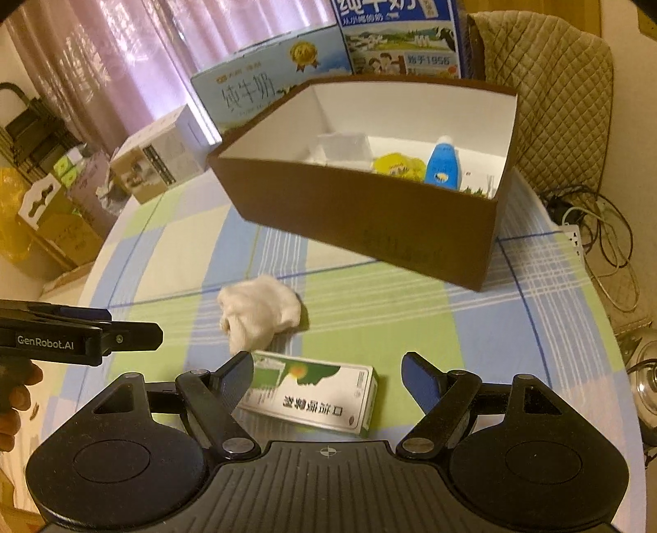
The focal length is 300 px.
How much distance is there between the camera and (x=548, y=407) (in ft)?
0.21

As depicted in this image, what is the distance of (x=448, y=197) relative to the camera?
204mm

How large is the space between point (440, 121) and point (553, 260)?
256 mm

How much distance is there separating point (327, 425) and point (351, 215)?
0.624 feet

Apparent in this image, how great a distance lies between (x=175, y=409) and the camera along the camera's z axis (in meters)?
0.08

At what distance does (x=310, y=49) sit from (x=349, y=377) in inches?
19.81

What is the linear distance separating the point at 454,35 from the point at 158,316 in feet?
2.05

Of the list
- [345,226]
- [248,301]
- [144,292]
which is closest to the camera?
[248,301]

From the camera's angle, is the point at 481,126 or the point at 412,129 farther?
the point at 412,129

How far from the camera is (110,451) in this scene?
4.5 cm

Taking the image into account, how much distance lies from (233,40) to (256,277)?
53.26 inches

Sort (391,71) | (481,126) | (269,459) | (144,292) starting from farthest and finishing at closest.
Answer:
1. (391,71)
2. (144,292)
3. (481,126)
4. (269,459)

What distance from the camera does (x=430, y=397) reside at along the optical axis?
0.313 feet

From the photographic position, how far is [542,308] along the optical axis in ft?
0.80

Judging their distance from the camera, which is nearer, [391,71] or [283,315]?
[283,315]

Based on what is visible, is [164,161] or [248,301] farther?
[164,161]

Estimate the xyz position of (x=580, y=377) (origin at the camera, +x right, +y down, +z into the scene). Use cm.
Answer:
(22.1, 8.3, 19.3)

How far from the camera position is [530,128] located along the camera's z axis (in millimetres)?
523

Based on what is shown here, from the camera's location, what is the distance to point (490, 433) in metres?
0.06

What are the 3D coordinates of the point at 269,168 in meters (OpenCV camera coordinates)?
(-0.061, -0.118, 0.296)

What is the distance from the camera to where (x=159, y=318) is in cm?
37.7

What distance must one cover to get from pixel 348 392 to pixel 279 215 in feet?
0.76

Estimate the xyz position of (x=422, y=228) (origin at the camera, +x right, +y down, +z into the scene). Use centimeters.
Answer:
(7.9, -4.6, 24.8)
